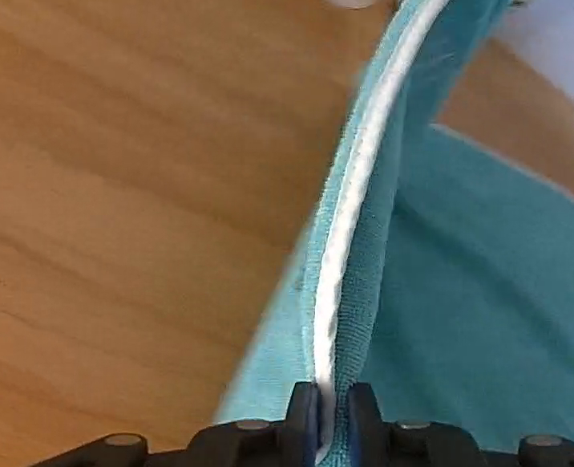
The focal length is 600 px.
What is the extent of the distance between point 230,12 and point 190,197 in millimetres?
148

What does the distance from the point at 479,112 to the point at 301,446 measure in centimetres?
40.3

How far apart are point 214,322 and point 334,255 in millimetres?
175

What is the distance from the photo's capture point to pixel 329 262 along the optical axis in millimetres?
138

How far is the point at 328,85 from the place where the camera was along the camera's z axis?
398 mm

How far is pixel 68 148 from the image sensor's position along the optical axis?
1.012ft

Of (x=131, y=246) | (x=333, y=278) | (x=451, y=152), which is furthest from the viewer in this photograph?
(x=451, y=152)

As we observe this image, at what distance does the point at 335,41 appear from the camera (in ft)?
1.369

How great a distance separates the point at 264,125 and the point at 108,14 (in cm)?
12.5

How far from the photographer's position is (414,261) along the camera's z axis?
1.202 ft

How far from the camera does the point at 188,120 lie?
34.6 cm

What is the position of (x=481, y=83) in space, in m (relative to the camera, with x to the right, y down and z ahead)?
(0.158, -0.125, 0.470)

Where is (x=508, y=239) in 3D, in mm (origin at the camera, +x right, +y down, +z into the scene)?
(156, 3, 407)

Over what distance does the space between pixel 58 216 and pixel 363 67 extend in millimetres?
237

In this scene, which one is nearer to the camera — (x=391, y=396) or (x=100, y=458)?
(x=100, y=458)

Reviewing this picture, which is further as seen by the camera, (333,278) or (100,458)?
(333,278)

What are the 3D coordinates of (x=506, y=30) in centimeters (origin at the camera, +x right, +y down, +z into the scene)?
(19.2, -18.4, 49.3)

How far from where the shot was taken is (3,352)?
0.254 metres

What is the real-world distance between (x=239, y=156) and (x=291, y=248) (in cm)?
6.2

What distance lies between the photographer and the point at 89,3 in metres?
0.353

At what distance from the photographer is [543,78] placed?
51.9cm

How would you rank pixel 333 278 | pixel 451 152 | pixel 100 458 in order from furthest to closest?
pixel 451 152 → pixel 333 278 → pixel 100 458
